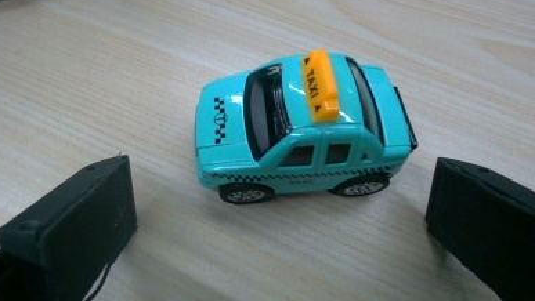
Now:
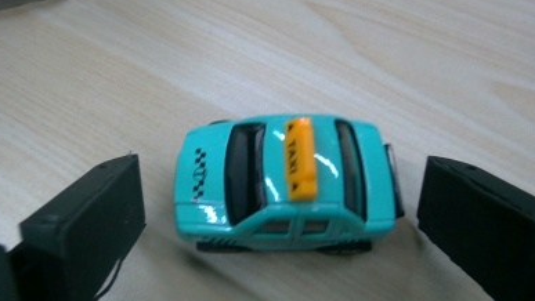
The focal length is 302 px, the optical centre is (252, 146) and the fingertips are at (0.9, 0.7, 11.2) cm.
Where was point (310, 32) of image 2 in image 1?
[307, 6]
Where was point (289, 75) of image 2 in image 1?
[291, 43]
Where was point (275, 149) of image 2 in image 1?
[294, 82]
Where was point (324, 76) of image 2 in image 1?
[324, 43]
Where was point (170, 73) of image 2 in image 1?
[177, 48]
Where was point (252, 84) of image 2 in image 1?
[256, 54]
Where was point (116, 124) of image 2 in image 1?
[128, 96]
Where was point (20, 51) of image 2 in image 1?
[26, 37]
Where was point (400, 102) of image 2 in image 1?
[397, 61]
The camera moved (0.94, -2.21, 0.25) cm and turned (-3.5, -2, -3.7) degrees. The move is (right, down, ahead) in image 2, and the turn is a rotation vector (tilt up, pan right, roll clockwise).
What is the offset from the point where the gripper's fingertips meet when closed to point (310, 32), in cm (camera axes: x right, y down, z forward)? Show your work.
In image 1: (307, 6)
Lens distortion: small
Corrected for the turn = (307, 6) rotated by (3.5, 2, 3.7) degrees = (330, -14)
Shift in y = -14 - 32 = -46 px
Pixels from centre = -14 - 146 = -160 px
Depth = (focal length * move down - pixels from centre * move ahead) / shift = (302 * (-2.21) - (-160) * 0.25) / (-46) = (-667.42 - (-40)) / (-46) = -627.42 / (-46) = 13.6 cm
Right of the camera = (x - centre x) * depth / focal length = (310 - 252) * 13.6 / 302 = 2.6 cm
Down from the camera = (y - centre y) * depth / focal length = (32 - 146) * 13.6 / 302 = -5.1 cm
From the fingertips = (right, down, depth) - fingertips = (2.6, -5.1, 13.6) - (0.9, 0.7, 11.2) = (1.7, -5.8, 2.4) cm
Between the fingers? no
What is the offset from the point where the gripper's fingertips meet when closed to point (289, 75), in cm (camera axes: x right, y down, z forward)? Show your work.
In image 1: (291, 43)
Lens distortion: small
Corrected for the turn = (291, 43) rotated by (3.5, 2, 3.7) degrees = (310, 24)
Shift in y = 24 - 75 = -51 px
Pixels from centre = 24 - 146 = -122 px
Depth = (focal length * move down - pixels from centre * move ahead) / shift = (302 * (-2.21) - (-122) * 0.25) / (-51) = (-667.42 - (-30.5)) / (-51) = -636.92 / (-51) = 12.5 cm
Right of the camera = (x - centre x) * depth / focal length = (289 - 252) * 12.5 / 302 = 1.5 cm
Down from the camera = (y - centre y) * depth / focal length = (75 - 146) * 12.5 / 302 = -2.9 cm
From the fingertips = (right, down, depth) - fingertips = (1.5, -2.9, 12.5) - (0.9, 0.7, 11.2) = (0.6, -3.6, 1.3) cm
Between the fingers? no
